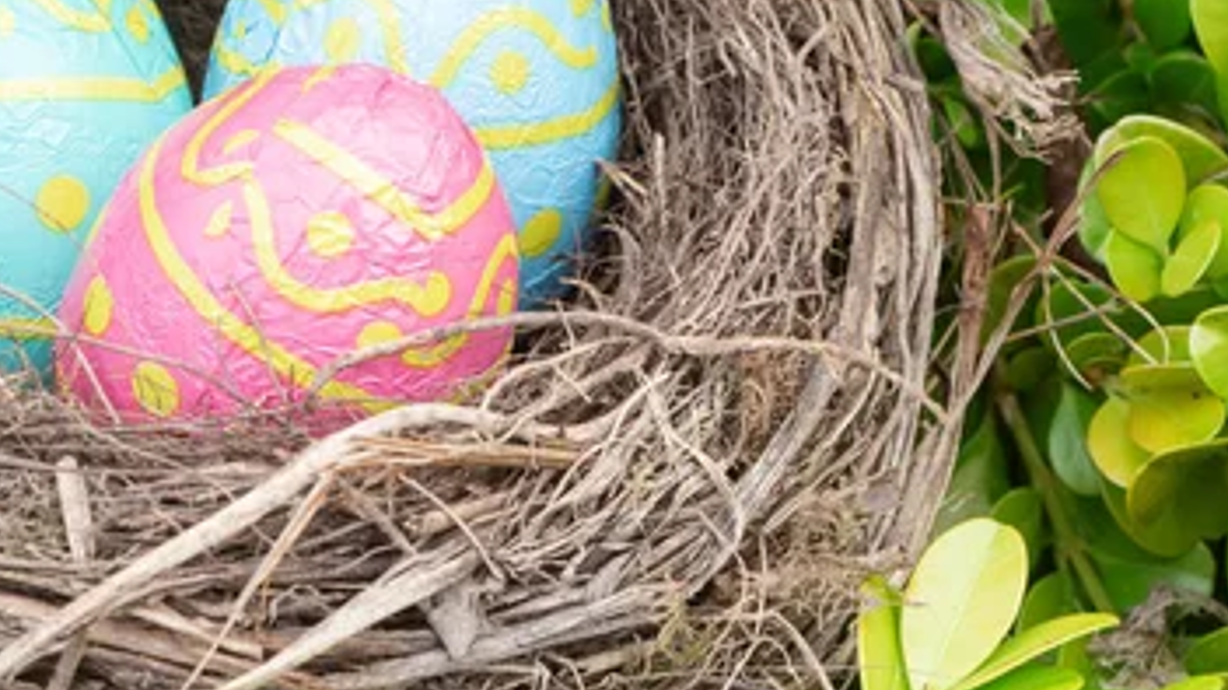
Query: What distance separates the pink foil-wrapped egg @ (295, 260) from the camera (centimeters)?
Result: Relative to the camera, the pink foil-wrapped egg @ (295, 260) sits at a depth of 29.0 centimeters.
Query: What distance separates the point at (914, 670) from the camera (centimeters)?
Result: Relative to the camera, the point at (914, 670) sits at a depth of 25.9 centimeters.
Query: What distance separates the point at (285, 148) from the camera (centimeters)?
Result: Relative to the camera, the point at (285, 148) sits at a depth of 29.4 centimeters.
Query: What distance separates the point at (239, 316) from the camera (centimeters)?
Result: Relative to the camera, the point at (239, 316) sits at a depth of 29.1 centimeters.
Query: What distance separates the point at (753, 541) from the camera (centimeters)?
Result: Relative to the camera, the point at (753, 541) sits at a depth of 27.5 centimeters.
